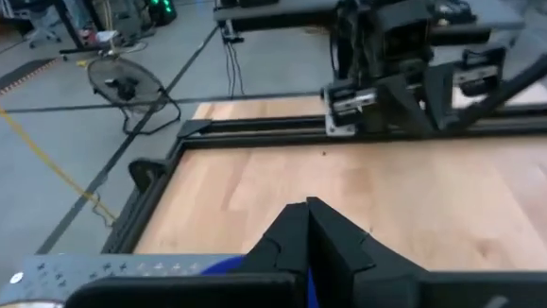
lens-to-point <270, 62> distance ... 2.79 m
distance from camera to point <185, 241> ... 0.46 m
point <225, 14> vs point <121, 27> nearer ... point <225, 14>
front-most of point <108, 98>, point <470, 128> ... point <470, 128>
measured depth of point <79, 193> ... 1.79 m
point <185, 241>–point <79, 193> distance ... 1.67 m
